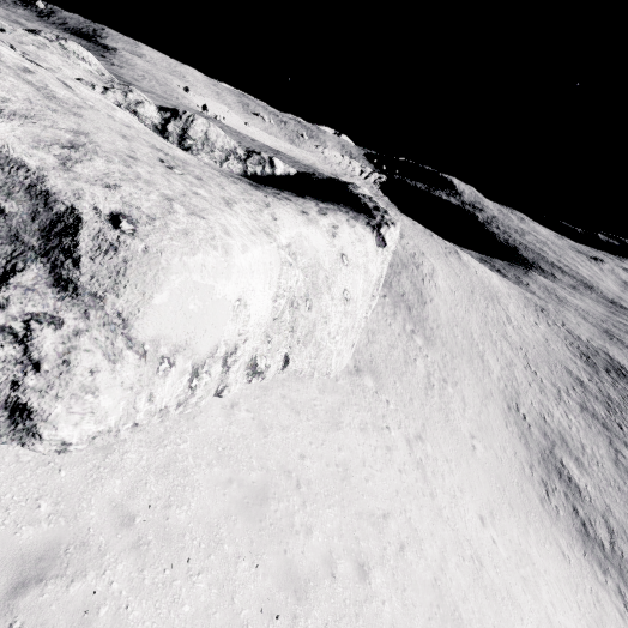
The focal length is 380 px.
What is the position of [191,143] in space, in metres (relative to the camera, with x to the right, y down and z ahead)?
(-6.06, -8.48, 20.45)

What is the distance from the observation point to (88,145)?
7891mm

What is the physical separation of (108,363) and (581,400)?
52.6 metres

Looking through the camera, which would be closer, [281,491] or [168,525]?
[168,525]

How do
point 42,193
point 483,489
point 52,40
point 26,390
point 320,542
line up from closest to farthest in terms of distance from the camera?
1. point 26,390
2. point 42,193
3. point 320,542
4. point 483,489
5. point 52,40

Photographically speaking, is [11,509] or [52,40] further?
[52,40]

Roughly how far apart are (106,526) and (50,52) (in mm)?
35895

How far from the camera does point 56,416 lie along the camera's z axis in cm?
578

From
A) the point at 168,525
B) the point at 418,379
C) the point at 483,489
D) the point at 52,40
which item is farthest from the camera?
the point at 52,40

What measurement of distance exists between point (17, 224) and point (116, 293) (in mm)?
1666

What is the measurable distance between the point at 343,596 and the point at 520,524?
20.4m

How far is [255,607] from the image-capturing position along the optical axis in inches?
233

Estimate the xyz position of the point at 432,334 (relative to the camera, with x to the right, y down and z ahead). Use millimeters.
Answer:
(10799, 1977, 34006)

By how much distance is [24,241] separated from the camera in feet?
20.7

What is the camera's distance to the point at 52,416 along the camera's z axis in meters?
5.76

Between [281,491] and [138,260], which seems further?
[281,491]

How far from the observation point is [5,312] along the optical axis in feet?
19.1

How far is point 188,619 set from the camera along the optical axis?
5149 millimetres

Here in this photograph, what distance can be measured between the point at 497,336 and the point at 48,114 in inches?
1815

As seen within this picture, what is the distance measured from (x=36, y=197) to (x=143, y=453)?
14.8ft

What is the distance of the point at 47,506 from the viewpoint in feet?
17.0

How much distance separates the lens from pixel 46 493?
529 cm

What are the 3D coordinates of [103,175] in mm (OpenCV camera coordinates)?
(-3729, -2444, 7371)
